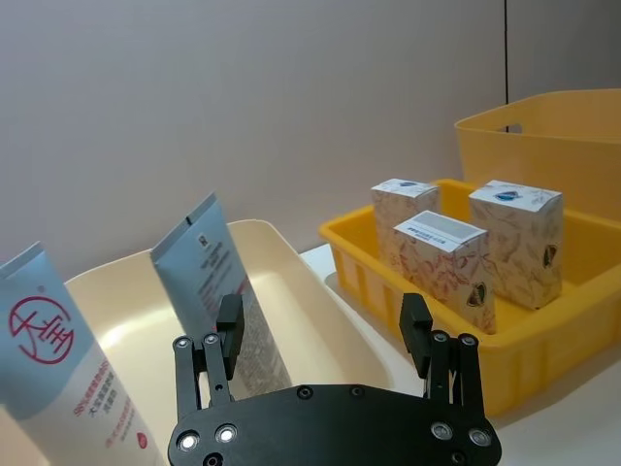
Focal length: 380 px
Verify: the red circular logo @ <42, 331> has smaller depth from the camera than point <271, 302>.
Yes.

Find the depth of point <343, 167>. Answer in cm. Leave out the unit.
51.7

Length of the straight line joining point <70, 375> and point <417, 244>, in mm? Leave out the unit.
234

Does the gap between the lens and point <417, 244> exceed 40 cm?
No.

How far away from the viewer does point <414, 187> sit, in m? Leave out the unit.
0.364

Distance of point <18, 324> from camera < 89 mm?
No.

